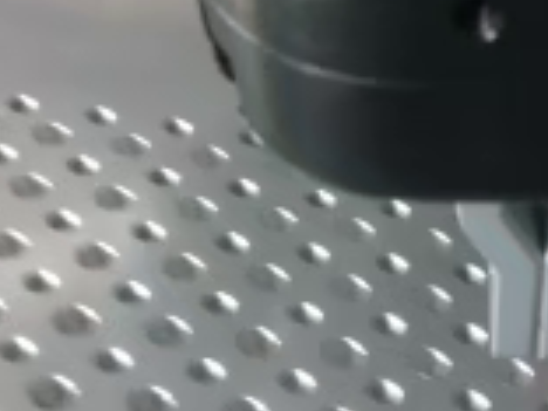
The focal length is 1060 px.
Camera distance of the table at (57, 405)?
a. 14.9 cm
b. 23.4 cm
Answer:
b.
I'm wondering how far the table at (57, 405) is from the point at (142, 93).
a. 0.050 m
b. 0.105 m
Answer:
b.
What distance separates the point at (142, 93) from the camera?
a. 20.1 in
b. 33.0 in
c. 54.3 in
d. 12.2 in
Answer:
d.
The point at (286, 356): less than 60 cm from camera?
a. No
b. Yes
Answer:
b.
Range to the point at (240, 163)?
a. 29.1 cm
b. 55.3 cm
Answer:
a.
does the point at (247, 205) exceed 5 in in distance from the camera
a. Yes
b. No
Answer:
a.
